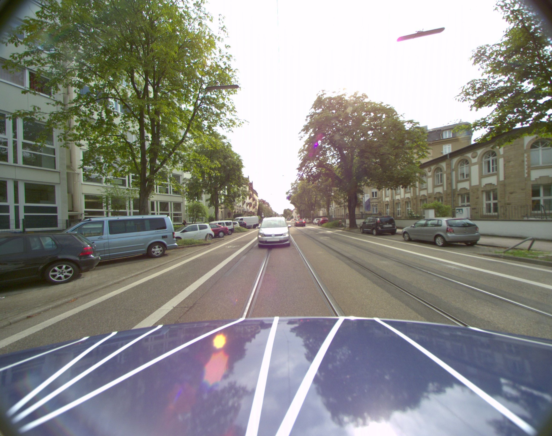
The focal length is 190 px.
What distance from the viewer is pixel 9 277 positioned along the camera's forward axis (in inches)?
187

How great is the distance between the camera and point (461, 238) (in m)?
9.01

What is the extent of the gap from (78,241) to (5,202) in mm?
12282

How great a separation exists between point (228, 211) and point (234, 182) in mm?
23843

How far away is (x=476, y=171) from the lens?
60.9 feet

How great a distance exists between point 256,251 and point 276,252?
112cm

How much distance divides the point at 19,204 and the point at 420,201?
38271 millimetres

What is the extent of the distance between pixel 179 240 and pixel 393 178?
19.5m

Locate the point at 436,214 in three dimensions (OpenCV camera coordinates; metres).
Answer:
(13.89, -0.53, 16.91)

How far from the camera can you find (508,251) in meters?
8.23

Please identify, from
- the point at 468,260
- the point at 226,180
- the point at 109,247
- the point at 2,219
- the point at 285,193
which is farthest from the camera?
the point at 285,193

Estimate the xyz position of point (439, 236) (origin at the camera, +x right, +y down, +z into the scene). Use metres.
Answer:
(8.00, 0.79, 9.54)

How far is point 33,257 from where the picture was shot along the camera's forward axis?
580cm

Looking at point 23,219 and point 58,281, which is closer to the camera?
point 58,281

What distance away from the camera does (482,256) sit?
772 cm

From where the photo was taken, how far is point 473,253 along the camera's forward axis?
27.1ft

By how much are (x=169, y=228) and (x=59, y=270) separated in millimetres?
4151

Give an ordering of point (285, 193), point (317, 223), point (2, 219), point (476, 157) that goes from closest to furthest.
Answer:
point (2, 219), point (476, 157), point (317, 223), point (285, 193)

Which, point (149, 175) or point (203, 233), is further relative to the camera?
point (203, 233)

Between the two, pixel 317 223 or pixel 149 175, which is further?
pixel 317 223

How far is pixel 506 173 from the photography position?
1597 centimetres

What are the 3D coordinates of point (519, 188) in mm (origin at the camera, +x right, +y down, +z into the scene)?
(19263, -2514, 15427)

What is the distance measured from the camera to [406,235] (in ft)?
40.0
